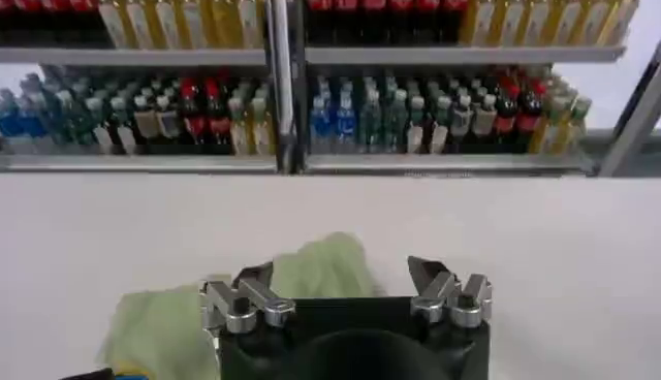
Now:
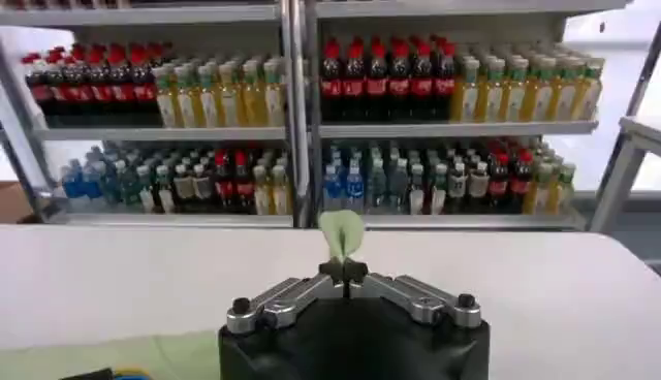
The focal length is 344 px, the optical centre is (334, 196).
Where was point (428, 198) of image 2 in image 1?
[427, 136]
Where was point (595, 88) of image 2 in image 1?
[629, 6]
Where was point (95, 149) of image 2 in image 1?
[31, 76]
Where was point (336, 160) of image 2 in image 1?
[324, 92]
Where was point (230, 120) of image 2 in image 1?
[196, 39]
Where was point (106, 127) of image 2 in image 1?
[40, 47]
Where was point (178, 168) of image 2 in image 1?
[137, 101]
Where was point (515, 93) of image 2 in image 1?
[538, 10]
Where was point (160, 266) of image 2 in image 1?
[94, 233]
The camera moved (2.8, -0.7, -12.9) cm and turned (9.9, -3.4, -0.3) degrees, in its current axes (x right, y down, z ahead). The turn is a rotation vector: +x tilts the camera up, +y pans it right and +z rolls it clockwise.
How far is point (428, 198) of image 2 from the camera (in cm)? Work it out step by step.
Match in image 1: (427, 136)
Lens distortion: small
With the camera's turn undone = (427, 136) rotated by (-9.9, 3.4, 0.3) degrees = (448, 196)
Shift in x = 448 − 428 = 20 px
Pixels from centre = 448 − 334 = 114 px
Depth = (focal length × move right − pixels from centre × move ahead) / shift = (344 × 2.8 − 114 × (-12.9)) / 20 = (963.2 − (-1470.6)) / 20 = 2433.8 / 20 = 121.7 cm
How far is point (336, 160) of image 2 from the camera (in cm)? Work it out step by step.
Match in image 1: (324, 92)
Lens distortion: small
With the camera's turn undone = (324, 92) rotated by (-9.9, 3.4, 0.3) degrees = (345, 154)
Shift in x = 345 − 336 = 9 px, too small to triangulate
Depth ≈ 123.6 cm
